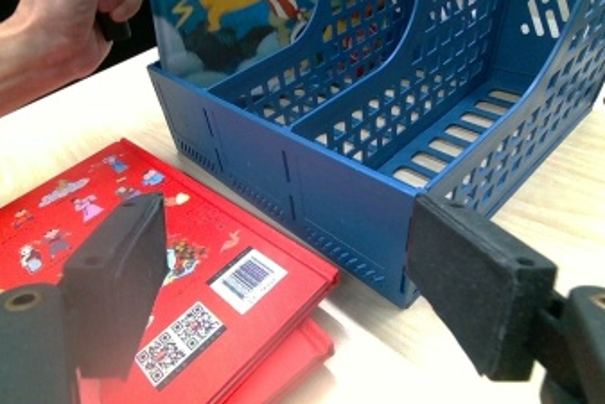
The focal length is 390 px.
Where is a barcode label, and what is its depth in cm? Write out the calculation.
Pixel: (254, 273)
Opposite edges: (227, 300), (268, 259)
Apparent span = sqrt((268 - 227)^2 + (300 - 259)^2) = 58 px
True span ≈ 3.2 cm
Depth = focal length * true span / apparent span = 390 * 3.2 / 58 = 21.5 cm
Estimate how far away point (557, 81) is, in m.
0.219
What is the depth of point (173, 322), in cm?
19.9
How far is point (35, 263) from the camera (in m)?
0.254
